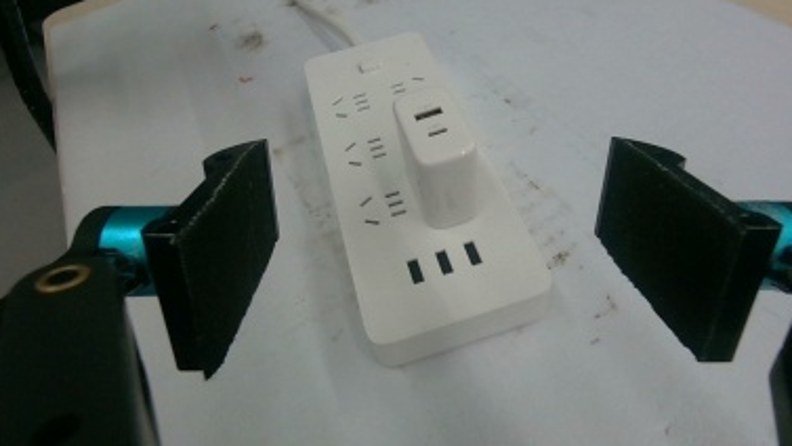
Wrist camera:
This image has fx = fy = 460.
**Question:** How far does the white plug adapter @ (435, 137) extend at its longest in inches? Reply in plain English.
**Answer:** around 2.6 inches

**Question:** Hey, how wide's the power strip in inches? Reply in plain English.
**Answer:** Somewhere near 3.3 inches.

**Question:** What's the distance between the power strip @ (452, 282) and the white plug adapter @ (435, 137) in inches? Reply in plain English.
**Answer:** Close to 2.6 inches.

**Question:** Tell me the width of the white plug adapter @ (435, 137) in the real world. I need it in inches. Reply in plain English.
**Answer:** I'd say 1.2 inches.

